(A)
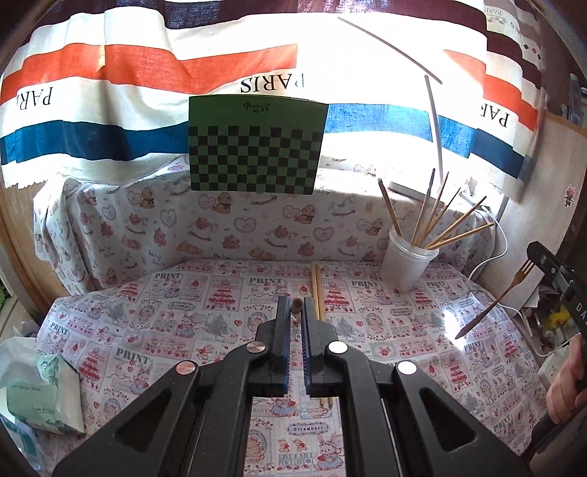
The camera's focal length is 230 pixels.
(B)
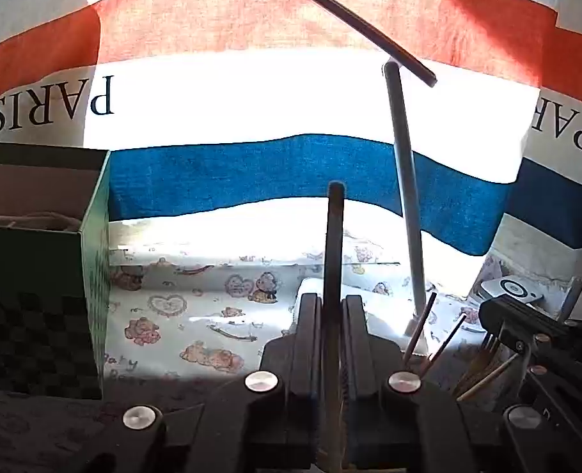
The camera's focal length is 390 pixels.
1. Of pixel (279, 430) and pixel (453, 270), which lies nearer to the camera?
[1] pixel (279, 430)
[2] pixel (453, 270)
1
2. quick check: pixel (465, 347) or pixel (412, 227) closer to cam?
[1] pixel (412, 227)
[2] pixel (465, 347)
1
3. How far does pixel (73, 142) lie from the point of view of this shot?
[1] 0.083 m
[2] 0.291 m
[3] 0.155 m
2
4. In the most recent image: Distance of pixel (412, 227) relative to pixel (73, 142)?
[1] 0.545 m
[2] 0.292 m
2
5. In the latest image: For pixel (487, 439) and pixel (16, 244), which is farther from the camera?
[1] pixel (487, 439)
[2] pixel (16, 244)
2
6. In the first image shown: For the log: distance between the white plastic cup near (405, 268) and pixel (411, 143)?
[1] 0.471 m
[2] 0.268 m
2
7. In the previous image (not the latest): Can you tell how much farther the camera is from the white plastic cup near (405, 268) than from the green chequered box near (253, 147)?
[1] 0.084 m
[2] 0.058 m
1
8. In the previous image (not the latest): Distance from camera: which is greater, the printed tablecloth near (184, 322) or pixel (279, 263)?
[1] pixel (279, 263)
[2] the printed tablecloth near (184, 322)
1
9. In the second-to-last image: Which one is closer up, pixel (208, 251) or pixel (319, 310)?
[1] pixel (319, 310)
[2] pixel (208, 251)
1
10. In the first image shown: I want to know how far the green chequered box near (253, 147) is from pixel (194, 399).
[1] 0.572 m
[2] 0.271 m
2
